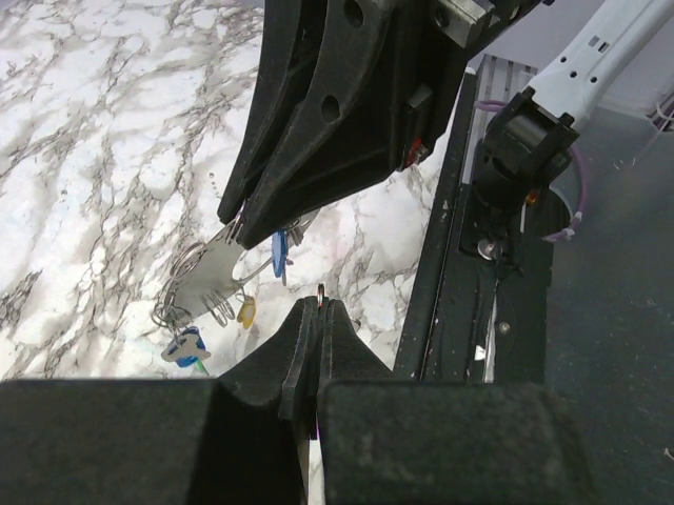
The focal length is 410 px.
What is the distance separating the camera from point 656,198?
574mm

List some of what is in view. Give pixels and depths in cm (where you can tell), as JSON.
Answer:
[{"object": "small ring", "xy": [321, 300]}, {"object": "blue-green key", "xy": [186, 347]}, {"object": "blue-headed key", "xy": [279, 253], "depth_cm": 21.8}, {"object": "yellowish key", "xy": [246, 311]}, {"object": "keyring", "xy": [211, 268]}]

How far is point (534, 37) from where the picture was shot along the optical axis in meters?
0.666

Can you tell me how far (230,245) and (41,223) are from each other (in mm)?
376

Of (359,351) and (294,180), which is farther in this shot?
(294,180)

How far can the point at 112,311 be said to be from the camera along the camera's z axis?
0.410 meters

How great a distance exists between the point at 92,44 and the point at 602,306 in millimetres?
784

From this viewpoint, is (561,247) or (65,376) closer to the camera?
(65,376)

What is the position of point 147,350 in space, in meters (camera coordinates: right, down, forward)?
(-0.185, 0.090, 0.395)

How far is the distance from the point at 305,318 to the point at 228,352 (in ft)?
1.018

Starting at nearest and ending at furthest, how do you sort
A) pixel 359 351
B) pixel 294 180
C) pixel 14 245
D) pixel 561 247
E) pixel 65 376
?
pixel 359 351, pixel 294 180, pixel 65 376, pixel 14 245, pixel 561 247

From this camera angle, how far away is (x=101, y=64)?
588 mm

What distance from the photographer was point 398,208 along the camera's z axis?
0.517 m

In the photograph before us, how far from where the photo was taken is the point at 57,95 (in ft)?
1.800

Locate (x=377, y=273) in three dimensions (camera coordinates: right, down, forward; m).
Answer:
(0.042, 0.017, 0.468)

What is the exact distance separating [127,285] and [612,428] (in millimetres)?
512

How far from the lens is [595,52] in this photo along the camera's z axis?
372mm

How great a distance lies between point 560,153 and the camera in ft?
1.377
